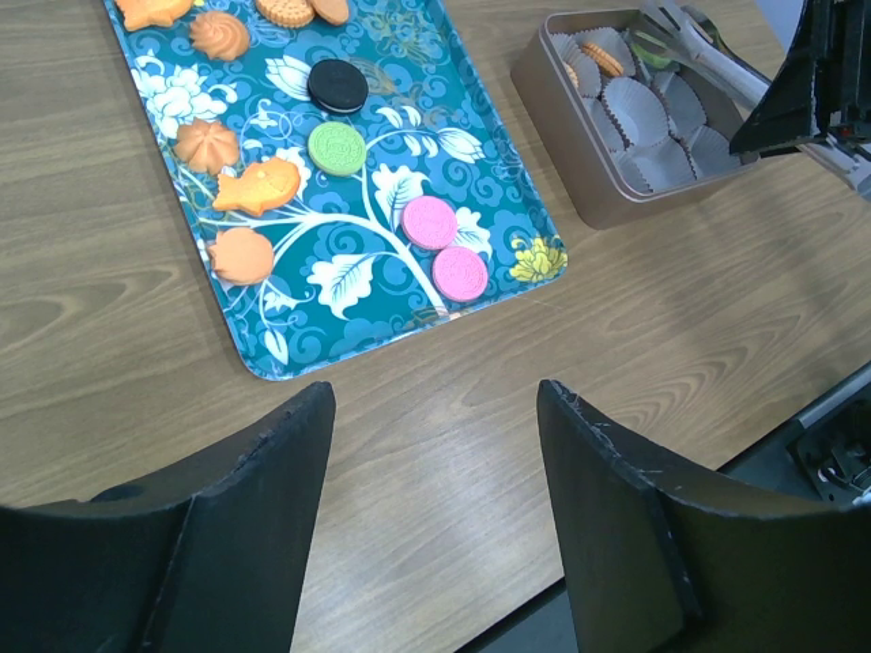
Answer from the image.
**Which of the two, the teal floral tray at (349, 289) or the green cookie at (336, 148), is farther from the gripper's fingertips right now?
A: the green cookie
B: the teal floral tray**
A

**Could you work out how the orange cookie at (267, 184) must move to reach the teal floral tray at (349, 289), in terms of the camera's left/right, up/down and forward/back?
A: left: 5.5 cm; down: 7.2 cm; forward: 1.2 cm
B: right: 5.5 cm; up: 7.2 cm; forward: 1.2 cm
C: right: 5.5 cm; down: 7.2 cm; forward: 1.2 cm
D: left: 5.5 cm; up: 7.2 cm; forward: 1.2 cm**
C

